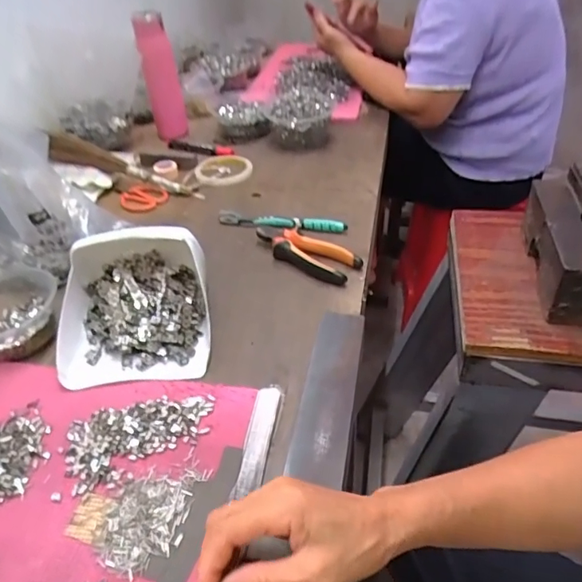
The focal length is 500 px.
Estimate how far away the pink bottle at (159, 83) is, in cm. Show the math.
Edges: (145, 10), (174, 139)
Real size across the view ≈ 24.7 cm
Size in the image = √((174 - 145)² + (139 - 10)²) = 132 px
Depth = focal length · real size / size in the image = 500 · 24.7 / 132 = 93.6 cm
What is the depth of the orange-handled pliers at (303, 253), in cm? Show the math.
Edges: (256, 228), (360, 270)
Real size across the view ≈ 14.5 cm
Size in the image = √((360 - 256)² + (270 - 228)²) = 112 px
Depth = focal length · real size / size in the image = 500 · 14.5 / 112 = 64.7 cm
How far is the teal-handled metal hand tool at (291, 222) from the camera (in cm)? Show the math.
Edges: (219, 217), (347, 227)
Real size across the view ≈ 18.4 cm
Size in the image = √((347 - 219)² + (227 - 217)²) = 128 px
Depth = focal length · real size / size in the image = 500 · 18.4 / 128 = 71.9 cm
